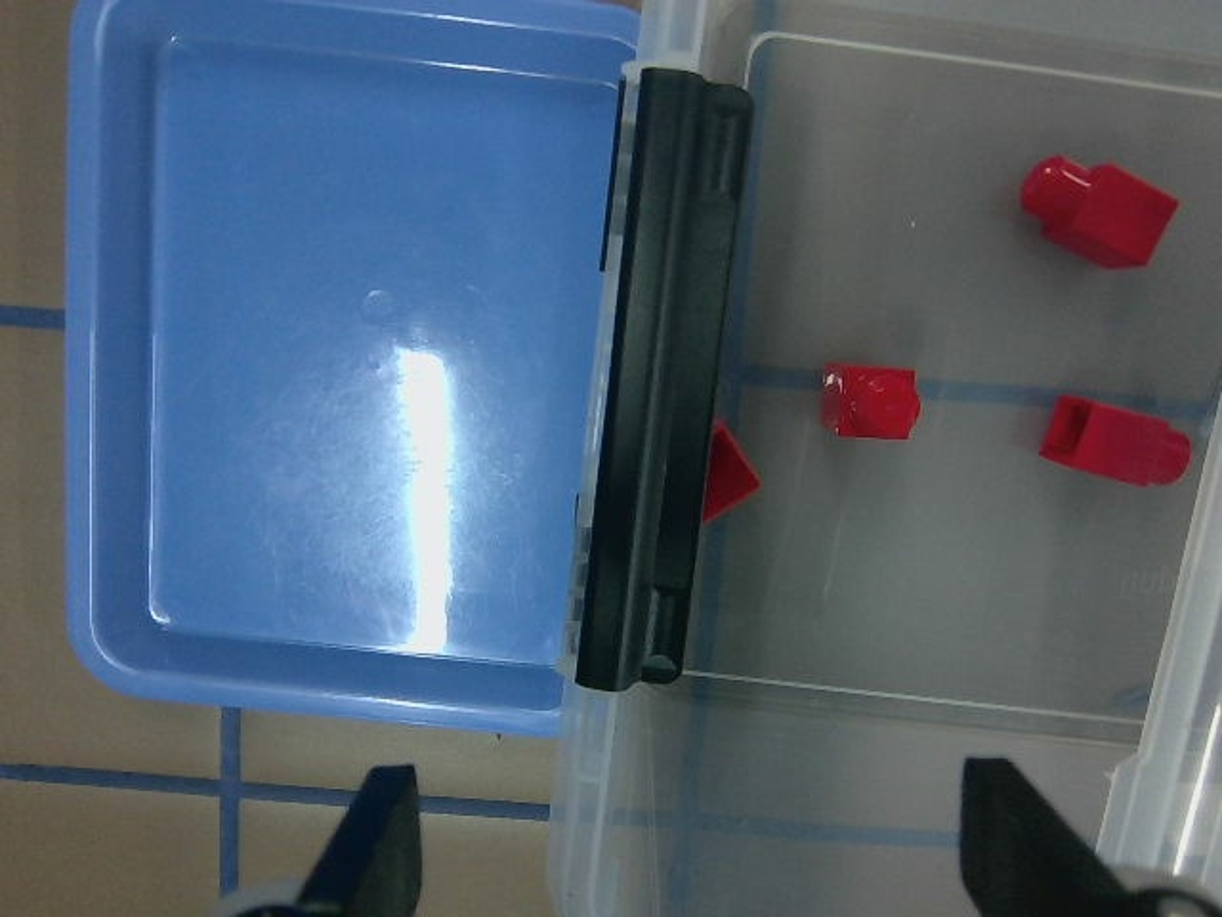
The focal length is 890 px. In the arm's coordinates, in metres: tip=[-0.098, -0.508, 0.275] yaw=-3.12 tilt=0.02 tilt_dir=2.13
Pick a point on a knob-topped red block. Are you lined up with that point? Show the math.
Knob-topped red block: at (869, 400)
Going straight down, the gripper lands at: (656, 608)
Offset right in the picture ≈ 0.095 m
Offset up in the picture ≈ 0.053 m
Picture right, in the arm's axes = (cos(yaw), sin(yaw)) = (cos(-3.12), sin(-3.12)) = (-1.000, -0.022)
Picture up, in the arm's axes = (-sin(yaw), cos(yaw)) = (0.022, -1.000)
Move = offset right × picture right + offset up × picture up = 0.095 × (-1.000, -0.022) + 0.053 × (0.022, -1.000) = (-0.094, -0.055) m
New position = tip + move = (-0.098, -0.508) + (-0.094, -0.055) = (-0.192, -0.563) m
Distance to move = √((-0.094)² + (-0.055)²) = 0.109 m
Lined up (within 0.02 m)? 0.109 ≥ 0.02, so no
